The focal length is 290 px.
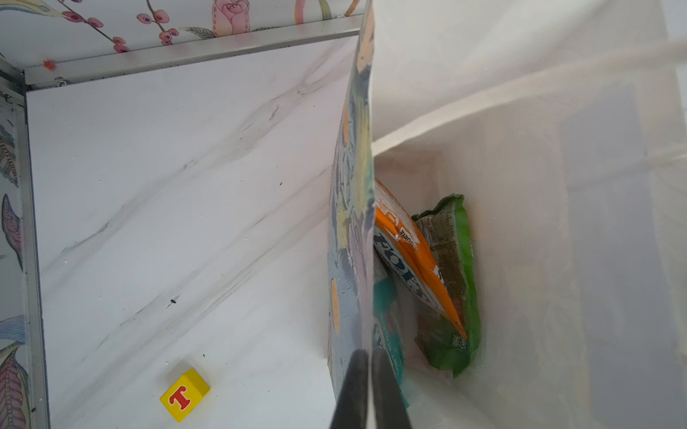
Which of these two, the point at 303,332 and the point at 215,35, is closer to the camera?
the point at 303,332

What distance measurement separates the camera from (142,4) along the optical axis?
0.348 meters

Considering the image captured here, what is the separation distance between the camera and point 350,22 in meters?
0.410

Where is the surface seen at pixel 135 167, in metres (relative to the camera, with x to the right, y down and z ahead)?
(-0.237, -0.052, 0.360)

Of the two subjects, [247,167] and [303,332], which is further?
[247,167]

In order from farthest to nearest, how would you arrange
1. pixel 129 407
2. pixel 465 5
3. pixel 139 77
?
pixel 139 77 → pixel 129 407 → pixel 465 5

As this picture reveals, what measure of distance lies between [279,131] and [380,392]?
1.101 ft

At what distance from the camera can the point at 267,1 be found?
1.234 ft

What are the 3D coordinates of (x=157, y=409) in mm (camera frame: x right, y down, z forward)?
(-185, 183, 324)

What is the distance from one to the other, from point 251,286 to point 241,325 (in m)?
0.039

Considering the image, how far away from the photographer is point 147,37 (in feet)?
1.273

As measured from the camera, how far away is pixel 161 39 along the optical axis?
394mm

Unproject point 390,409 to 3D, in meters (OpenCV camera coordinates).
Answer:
(0.011, 0.043, 0.071)

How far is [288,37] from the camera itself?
15.83 inches

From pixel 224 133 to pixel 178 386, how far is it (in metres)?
0.255

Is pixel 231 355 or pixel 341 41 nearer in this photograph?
pixel 231 355

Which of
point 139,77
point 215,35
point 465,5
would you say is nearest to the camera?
point 465,5

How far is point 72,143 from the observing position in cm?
36.2

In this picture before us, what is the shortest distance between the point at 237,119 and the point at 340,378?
0.313 meters

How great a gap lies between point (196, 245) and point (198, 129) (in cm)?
13.0

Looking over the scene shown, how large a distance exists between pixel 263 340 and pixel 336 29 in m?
0.385

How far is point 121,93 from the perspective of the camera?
37.2cm

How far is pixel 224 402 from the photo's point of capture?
0.325 m
